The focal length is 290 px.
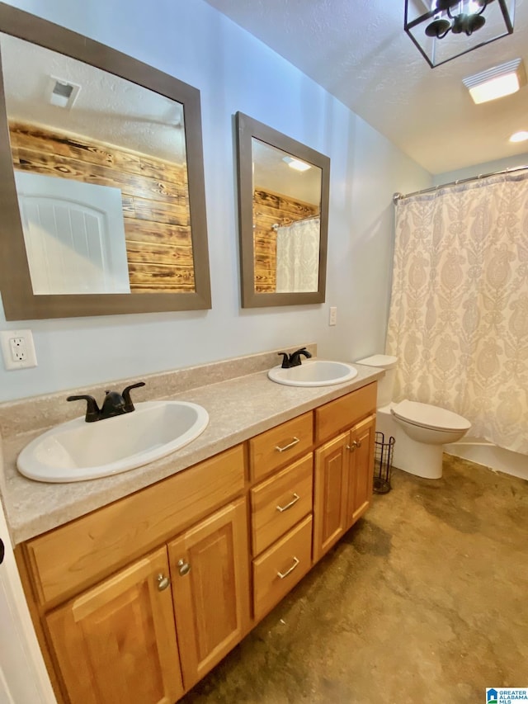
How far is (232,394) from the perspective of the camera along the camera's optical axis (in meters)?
1.15

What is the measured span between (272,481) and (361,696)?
28.6 inches

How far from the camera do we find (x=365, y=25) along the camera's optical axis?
1.16m

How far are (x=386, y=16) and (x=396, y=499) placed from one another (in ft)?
7.76

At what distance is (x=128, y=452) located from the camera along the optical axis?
94 cm

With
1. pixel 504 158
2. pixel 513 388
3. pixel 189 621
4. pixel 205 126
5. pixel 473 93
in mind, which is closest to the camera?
pixel 189 621

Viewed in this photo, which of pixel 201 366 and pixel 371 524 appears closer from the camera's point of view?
pixel 201 366

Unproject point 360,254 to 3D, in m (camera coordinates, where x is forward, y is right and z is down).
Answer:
(2.00, 0.66, -0.67)

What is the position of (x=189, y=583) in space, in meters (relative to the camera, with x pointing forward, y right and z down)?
(0.80, -0.20, 0.64)

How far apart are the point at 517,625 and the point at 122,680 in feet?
4.69

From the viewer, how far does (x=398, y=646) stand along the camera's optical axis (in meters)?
1.07

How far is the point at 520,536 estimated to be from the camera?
1.55m

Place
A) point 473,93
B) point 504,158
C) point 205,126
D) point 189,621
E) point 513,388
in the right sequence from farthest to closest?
1. point 504,158
2. point 513,388
3. point 473,93
4. point 205,126
5. point 189,621

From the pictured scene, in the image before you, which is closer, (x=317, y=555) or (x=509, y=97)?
(x=317, y=555)

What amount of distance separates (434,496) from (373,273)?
155 cm

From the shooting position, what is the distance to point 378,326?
7.63 ft

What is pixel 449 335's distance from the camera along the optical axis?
2.11 meters

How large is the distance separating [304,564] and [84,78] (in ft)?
6.18

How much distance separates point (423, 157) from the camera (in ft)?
7.53

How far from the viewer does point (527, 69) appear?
1417 millimetres

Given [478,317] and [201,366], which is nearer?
[201,366]

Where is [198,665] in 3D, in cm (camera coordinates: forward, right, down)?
(87, -20, 93)

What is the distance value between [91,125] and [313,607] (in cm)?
196
